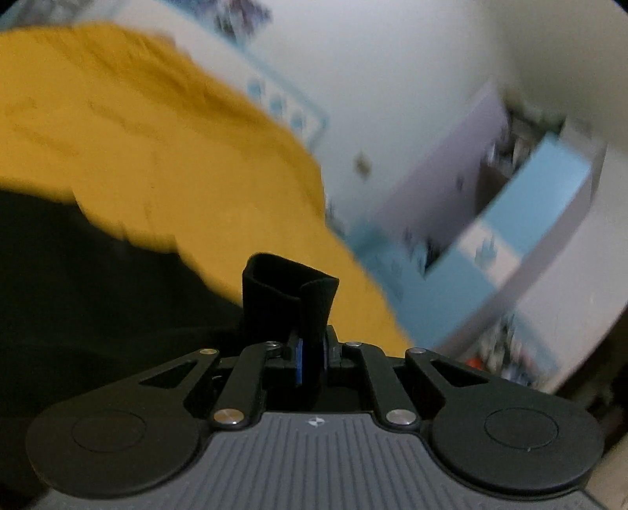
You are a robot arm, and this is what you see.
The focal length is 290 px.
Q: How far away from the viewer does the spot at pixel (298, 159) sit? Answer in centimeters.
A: about 151.3 centimeters
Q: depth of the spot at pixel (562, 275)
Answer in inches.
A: about 57.8 inches
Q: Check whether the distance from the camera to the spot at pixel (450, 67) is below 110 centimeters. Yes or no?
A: no
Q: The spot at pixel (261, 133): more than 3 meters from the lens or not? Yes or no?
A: no
